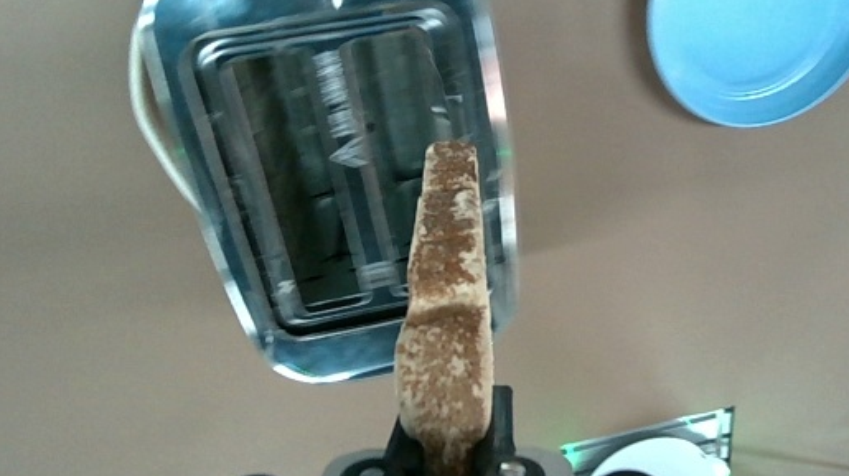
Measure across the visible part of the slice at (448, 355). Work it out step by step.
True span ≈ 2.0 cm
Edge pixels: (395, 357), (491, 354)
Span in pixels = √((491 − 395)² + (357 − 354)²) = 96 px
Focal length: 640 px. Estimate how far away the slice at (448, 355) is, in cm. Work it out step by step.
Depth = focal length × true span ÷ span in pixels = 640 × 2.0 ÷ 96 = 13.3 cm
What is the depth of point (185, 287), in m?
0.517
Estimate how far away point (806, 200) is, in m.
0.599
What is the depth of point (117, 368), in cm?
53.6
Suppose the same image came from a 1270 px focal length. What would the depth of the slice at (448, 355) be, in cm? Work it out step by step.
Depth = focal length × true span ÷ span in pixels = 1270 × 2.0 ÷ 96 = 26.5 cm
